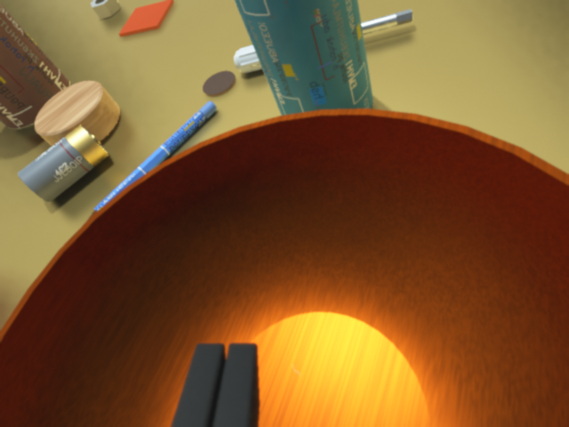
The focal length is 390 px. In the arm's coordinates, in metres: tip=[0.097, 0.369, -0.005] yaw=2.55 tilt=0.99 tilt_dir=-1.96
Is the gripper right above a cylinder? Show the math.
Cylinder: at (77, 111)
Spot straight below the gripper: (303, 416)
Offset right in the image ≈ -0.154 m
Offset up in the image ≈ 0.200 m
Image right, in the arm's axes = (cos(yaw), sin(yaw)) = (cos(2.55), sin(2.55)) = (-0.830, 0.558)
Image up, in the arm's axes = (-sin(yaw), cos(yaw)) = (-0.558, -0.830)
Move = offset right × image right + offset up × image up = -0.154 × (-0.830, 0.558) + 0.200 × (-0.558, -0.830) = (0.016, -0.252) m
Goal = tip + move = (0.097, 0.369) + (0.016, -0.252) = (0.113, 0.117) m
Length of the move = √(0.016² + (-0.252)²) = 0.253 m
Lined up (within 0.02 m)? 0.253 ≥ 0.02, so no
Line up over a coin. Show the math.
Coin: at (219, 84)
Spot straight below the gripper: (303, 416)
Offset right in the image ≈ -0.056 m
Offset up in the image ≈ 0.218 m
Image right, in the arm's axes = (cos(yaw), sin(yaw)) = (cos(2.55), sin(2.55)) = (-0.830, 0.558)
Image up, in the arm's axes = (-sin(yaw), cos(yaw)) = (-0.558, -0.830)
Move = offset right × image right + offset up × image up = -0.056 × (-0.830, 0.558) + 0.218 × (-0.558, -0.830) = (-0.075, -0.212) m
Goal = tip + move = (0.097, 0.369) + (-0.075, -0.212) = (0.022, 0.157) m
Length of the move = √((-0.075)² + (-0.212)²) = 0.225 m
Already lined up (within 0.02 m)? 0.225 ≥ 0.02, so no
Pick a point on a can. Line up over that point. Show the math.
Can: at (310, 52)
Spot straight below the gripper: (303, 416)
Offset right in the image ≈ 0.022 m
Offset up in the image ≈ 0.135 m
Image right, in the arm's axes = (cos(yaw), sin(yaw)) = (cos(2.55), sin(2.55)) = (-0.830, 0.558)
Image up, in the arm's axes = (-sin(yaw), cos(yaw)) = (-0.558, -0.830)
Move = offset right × image right + offset up × image up = 0.022 × (-0.830, 0.558) + 0.135 × (-0.558, -0.830) = (-0.094, -0.100) m
Goal = tip + move = (0.097, 0.369) + (-0.094, -0.100) = (0.003, 0.269) m
Length of the move = √((-0.094)² + (-0.100)²) = 0.137 m
Already lined up (within 0.02 m)? 0.137 ≥ 0.02, so no
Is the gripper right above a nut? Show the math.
Nut: at (105, 7)
Spot straight below the gripper: (303, 416)
Offset right in the image ≈ -0.201 m
Offset up in the image ≈ 0.395 m
Image right, in the arm's axes = (cos(yaw), sin(yaw)) = (cos(2.55), sin(2.55)) = (-0.830, 0.558)
Image up, in the arm's axes = (-sin(yaw), cos(yaw)) = (-0.558, -0.830)
Move = offset right × image right + offset up × image up = -0.201 × (-0.830, 0.558) + 0.395 × (-0.558, -0.830) = (-0.054, -0.440) m
Goal = tip + move = (0.097, 0.369) + (-0.054, -0.440) = (0.043, -0.071) m
Length of the move = √((-0.054)² + (-0.440)²) = 0.443 m
Lined up (within 0.02 m)? 0.443 ≥ 0.02, so no
